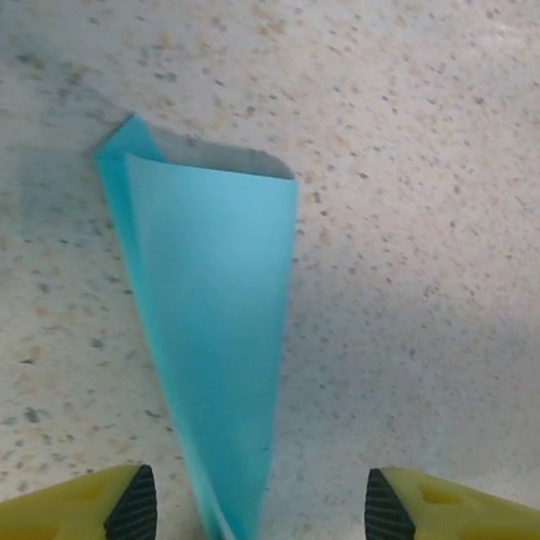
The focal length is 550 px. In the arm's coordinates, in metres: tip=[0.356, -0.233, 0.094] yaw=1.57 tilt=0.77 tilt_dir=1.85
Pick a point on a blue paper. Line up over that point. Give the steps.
Blue paper: pixel (204, 232)
Where the gripper would land: (60, 354)
Error right in the picture ≈ 0.050 m
Error up in the picture ≈ 0.029 m
Picture right, in the arm's axes = (cos(yaw), sin(yaw)) = (cos(1.57), sin(1.57)) = (0.001, 1.000)
Picture up, in the arm's axes = (-sin(yaw), cos(yaw)) = (-1.000, 0.001)
Move = error right * picture right + error up * picture up = 0.050 * (0.001, 1.000) + 0.029 * (-1.000, 0.001) = (-0.029, 0.050) m
Target = tip + move = (0.356, -0.233) + (-0.029, 0.050) = (0.327, -0.183) m
Distance to move = sqrt((-0.029)^2 + 0.050^2) = 0.058 m
Lined up already (within 0.02 m)? 0.058 >= 0.02, so no
